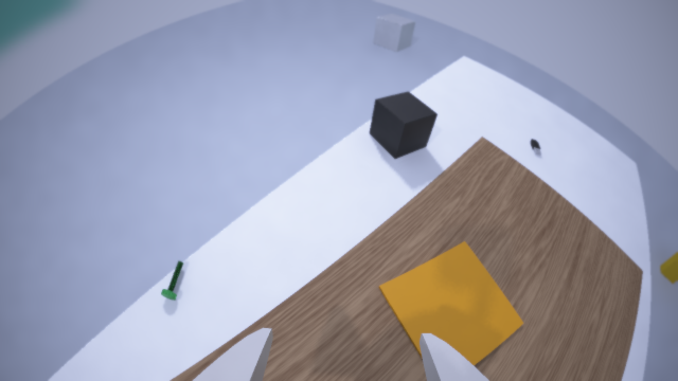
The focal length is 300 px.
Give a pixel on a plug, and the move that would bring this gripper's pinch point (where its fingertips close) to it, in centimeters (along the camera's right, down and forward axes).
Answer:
(535, 146), offset (31.8, -14.7, 27.1)

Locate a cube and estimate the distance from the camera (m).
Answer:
(402, 124), 0.328 m

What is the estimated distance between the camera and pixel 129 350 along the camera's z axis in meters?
0.189

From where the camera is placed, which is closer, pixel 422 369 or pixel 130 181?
pixel 422 369

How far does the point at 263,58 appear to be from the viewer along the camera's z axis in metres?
2.563

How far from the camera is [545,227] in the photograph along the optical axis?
312mm

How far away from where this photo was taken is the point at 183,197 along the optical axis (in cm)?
145.8

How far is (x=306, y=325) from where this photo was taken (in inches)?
8.96

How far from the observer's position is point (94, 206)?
1345 millimetres

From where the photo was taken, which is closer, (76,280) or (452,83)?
(452,83)

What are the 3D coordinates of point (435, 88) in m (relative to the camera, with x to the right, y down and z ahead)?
(0.178, -0.187, 0.505)

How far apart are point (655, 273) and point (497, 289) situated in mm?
2546

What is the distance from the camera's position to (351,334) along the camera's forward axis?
0.225 meters

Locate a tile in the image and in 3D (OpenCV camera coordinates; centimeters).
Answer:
(452, 304), at (10.3, 10.3, 24.3)

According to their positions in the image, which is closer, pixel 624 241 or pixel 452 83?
pixel 624 241

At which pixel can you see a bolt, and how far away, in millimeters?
(173, 283), 229 millimeters

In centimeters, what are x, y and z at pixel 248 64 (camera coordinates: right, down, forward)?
(-83.2, -116.2, 248.0)

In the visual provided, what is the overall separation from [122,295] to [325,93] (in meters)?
1.899

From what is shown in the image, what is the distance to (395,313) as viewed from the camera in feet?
0.777

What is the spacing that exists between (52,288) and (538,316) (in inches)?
74.95

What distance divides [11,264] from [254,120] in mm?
1966
